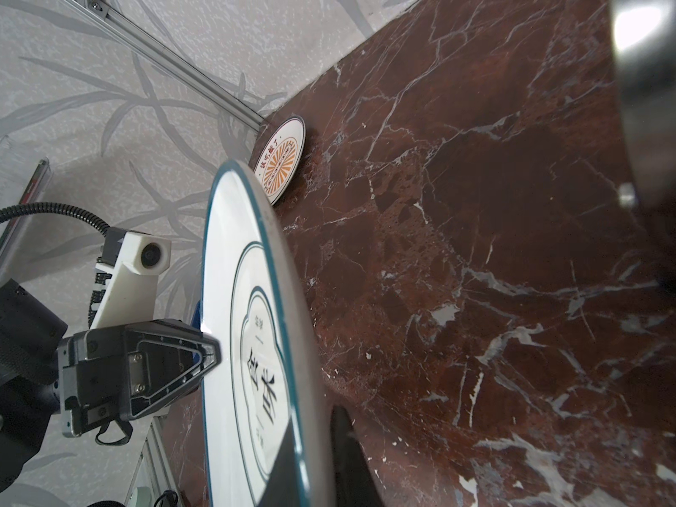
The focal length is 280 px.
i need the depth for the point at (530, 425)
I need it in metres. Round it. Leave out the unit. 0.17
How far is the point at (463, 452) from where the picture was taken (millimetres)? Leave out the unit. 188
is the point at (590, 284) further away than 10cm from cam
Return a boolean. True
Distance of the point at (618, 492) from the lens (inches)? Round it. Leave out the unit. 6
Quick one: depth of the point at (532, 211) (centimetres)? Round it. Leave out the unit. 21
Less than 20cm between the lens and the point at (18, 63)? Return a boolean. False
